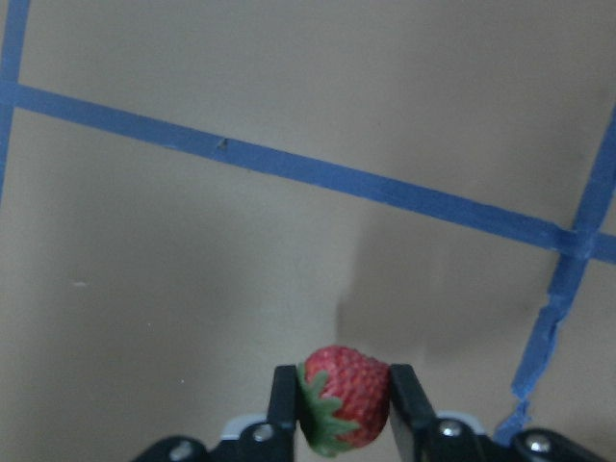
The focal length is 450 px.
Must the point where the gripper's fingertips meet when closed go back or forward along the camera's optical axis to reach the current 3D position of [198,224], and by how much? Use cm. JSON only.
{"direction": "forward", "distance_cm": 2.1}

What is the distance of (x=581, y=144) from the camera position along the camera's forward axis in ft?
0.507

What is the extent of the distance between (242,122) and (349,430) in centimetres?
11.6

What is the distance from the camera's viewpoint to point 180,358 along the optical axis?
7.53 inches

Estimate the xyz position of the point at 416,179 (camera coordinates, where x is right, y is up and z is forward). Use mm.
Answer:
(40, 20, 165)

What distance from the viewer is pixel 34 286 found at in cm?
19.9

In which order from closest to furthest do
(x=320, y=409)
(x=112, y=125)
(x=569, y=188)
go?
(x=320, y=409) → (x=569, y=188) → (x=112, y=125)

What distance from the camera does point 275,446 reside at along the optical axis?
10.8 cm

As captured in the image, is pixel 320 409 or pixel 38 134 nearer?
pixel 320 409

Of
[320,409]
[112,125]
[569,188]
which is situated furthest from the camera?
[112,125]

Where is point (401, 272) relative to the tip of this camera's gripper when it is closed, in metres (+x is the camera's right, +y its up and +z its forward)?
(0.023, 0.042, 0.010)

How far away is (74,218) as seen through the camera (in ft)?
0.628

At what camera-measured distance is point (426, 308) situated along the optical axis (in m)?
0.171

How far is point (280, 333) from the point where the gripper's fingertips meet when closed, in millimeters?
36

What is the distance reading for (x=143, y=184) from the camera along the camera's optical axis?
0.184 metres

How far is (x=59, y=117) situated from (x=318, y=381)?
0.151 meters

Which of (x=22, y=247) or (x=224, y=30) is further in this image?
(x=22, y=247)

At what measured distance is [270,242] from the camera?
0.583ft

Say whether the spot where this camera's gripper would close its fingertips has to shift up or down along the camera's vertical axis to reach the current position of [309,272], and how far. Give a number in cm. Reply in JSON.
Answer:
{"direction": "up", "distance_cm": 4.2}

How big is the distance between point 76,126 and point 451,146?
151 millimetres

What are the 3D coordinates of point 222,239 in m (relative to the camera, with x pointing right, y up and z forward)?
(-0.035, -0.003, 0.181)

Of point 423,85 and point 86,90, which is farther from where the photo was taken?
point 86,90

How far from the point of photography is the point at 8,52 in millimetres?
187

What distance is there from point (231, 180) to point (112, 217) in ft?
0.181

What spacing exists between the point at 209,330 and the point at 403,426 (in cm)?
9.0

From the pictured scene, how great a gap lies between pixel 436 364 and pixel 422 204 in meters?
0.062

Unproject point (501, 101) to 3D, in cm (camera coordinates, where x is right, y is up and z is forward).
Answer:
(6.8, 4.6, 15.7)
